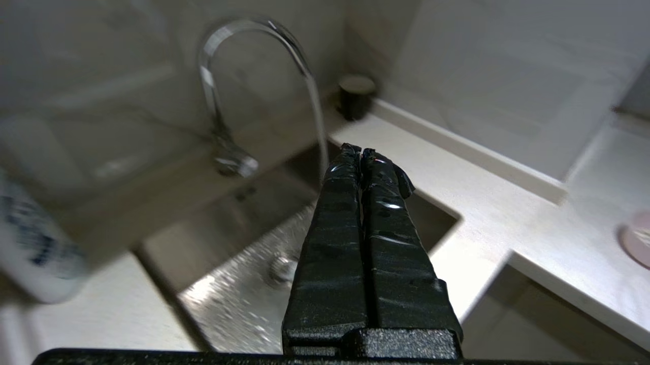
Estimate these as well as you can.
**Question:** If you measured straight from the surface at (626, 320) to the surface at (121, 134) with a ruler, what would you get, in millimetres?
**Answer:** ~893 mm

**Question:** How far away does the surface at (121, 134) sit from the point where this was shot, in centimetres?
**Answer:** ~59.8 cm

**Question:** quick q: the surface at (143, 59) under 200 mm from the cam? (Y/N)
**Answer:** N

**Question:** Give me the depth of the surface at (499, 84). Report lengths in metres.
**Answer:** ~0.652 m

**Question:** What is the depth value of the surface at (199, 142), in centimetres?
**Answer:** ~72.1 cm

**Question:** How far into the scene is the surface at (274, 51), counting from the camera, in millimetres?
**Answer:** ~745 mm

